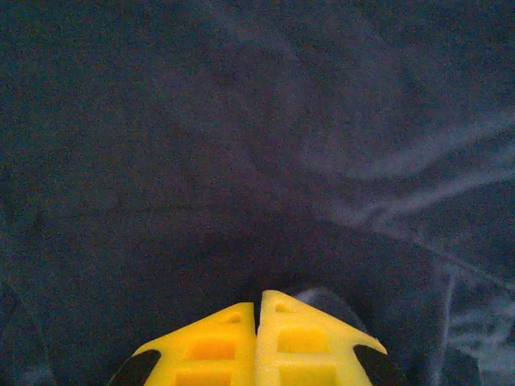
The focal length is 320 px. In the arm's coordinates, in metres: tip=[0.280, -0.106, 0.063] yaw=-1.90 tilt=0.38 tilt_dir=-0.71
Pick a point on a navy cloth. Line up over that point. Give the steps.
Navy cloth: at (241, 145)
Where the gripper would land: (245, 271)
Offset right in the image ≈ 0.000 m
Offset up in the image ≈ 0.051 m
Image right, in the arm's axes = (cos(yaw), sin(yaw)) = (cos(-1.90), sin(-1.90)) = (-0.323, -0.946)
Image up, in the arm's axes = (-sin(yaw), cos(yaw)) = (0.946, -0.323)
Move = offset right × image right + offset up × image up = 0.000 × (-0.323, -0.946) + 0.051 × (0.946, -0.323) = (0.048, -0.016) m
New position = tip + move = (0.280, -0.106) + (0.048, -0.016) = (0.328, -0.122) m
Length of the move = √(0.048² + (-0.016)²) = 0.051 m
Already lined up (within 0.02 m)? 0.051 ≥ 0.02, so no
